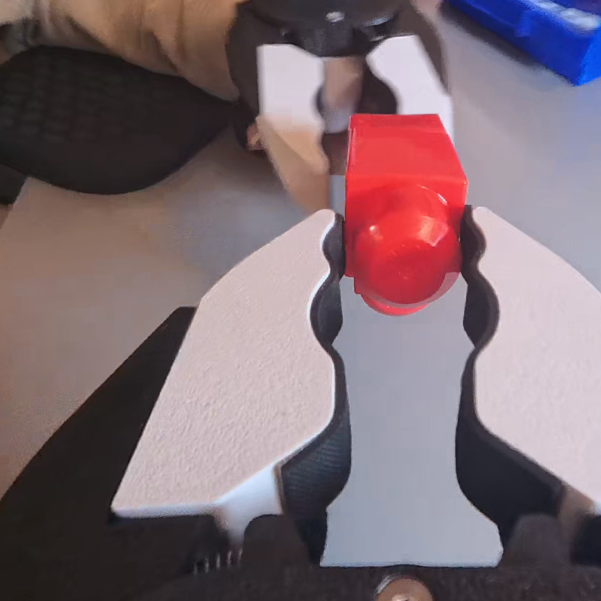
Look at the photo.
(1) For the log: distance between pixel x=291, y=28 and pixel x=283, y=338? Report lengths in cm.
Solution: 19.4
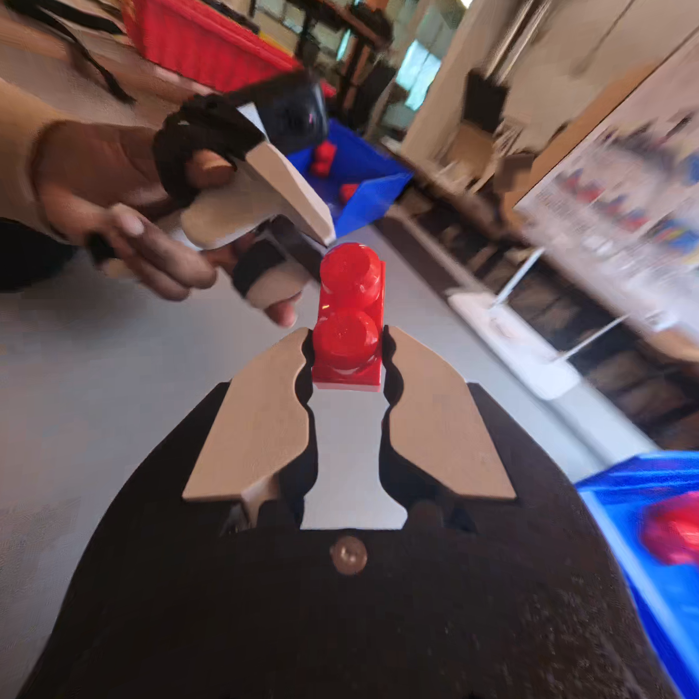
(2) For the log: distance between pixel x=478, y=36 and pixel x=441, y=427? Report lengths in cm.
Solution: 596.7
